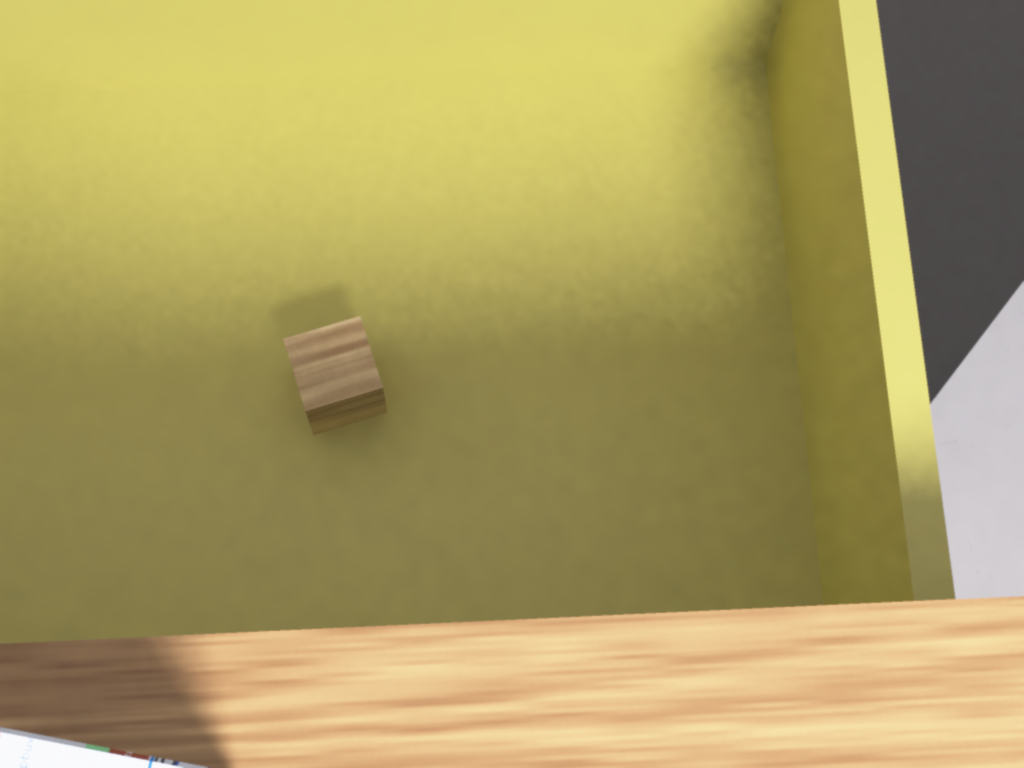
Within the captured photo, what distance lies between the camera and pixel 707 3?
1.434ft

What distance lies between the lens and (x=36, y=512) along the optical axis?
42.6 cm

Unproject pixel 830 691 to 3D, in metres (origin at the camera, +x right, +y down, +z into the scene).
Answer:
(0.053, 0.052, 0.293)

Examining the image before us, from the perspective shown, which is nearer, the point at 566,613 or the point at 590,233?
the point at 566,613

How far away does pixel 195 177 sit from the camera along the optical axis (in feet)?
1.496

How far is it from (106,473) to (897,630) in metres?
0.213

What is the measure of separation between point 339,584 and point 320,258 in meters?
0.086

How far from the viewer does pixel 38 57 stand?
44.6 centimetres

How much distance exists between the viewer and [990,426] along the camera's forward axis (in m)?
1.670

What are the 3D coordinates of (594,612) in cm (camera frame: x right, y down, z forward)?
(2.0, 5.5, 42.0)

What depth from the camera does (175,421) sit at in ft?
1.425

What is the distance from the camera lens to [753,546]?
16.75 inches

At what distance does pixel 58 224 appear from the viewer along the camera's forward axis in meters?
0.451

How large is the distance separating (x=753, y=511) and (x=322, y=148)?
0.482 ft

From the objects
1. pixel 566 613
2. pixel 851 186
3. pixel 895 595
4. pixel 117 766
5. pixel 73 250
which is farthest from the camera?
pixel 73 250

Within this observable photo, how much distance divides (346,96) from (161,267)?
0.067 m

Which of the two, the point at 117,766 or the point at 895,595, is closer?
the point at 117,766

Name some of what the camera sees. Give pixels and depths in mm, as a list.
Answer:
- block (336,375): 418 mm
